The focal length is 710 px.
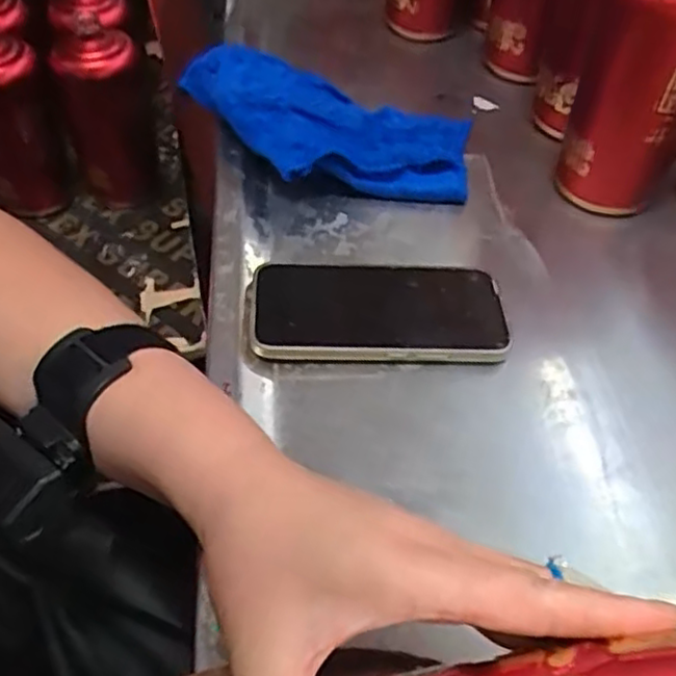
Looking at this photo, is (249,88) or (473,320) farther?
(249,88)

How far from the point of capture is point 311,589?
0.222 metres

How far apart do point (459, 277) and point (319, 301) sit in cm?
9.3

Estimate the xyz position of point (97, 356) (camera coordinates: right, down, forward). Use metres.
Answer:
(-0.103, 0.008, 0.304)

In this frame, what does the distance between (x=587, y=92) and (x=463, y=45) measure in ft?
0.394

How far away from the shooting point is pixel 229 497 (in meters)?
0.251

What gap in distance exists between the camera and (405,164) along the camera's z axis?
1.685ft

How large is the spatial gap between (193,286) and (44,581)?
33.3 cm

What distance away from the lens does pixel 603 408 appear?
403 millimetres

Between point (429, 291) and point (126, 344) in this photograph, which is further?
point (429, 291)

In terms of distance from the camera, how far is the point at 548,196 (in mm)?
537

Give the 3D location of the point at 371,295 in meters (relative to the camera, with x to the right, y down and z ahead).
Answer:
(0.021, -0.026, 0.437)

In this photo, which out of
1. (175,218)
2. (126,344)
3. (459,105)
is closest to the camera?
(126,344)

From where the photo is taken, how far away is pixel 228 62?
21.76 inches

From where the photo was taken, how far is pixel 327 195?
513mm

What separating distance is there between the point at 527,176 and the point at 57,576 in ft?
1.425

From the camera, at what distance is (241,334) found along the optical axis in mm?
421

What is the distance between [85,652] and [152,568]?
0.054 meters

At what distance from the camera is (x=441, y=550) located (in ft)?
0.744

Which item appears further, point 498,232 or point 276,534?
point 498,232

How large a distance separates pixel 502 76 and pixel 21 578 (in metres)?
0.546

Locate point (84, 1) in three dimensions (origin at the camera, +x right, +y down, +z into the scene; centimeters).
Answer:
(-24.8, -32.9, 69.1)

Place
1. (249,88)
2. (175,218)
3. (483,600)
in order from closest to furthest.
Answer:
1. (483,600)
2. (249,88)
3. (175,218)
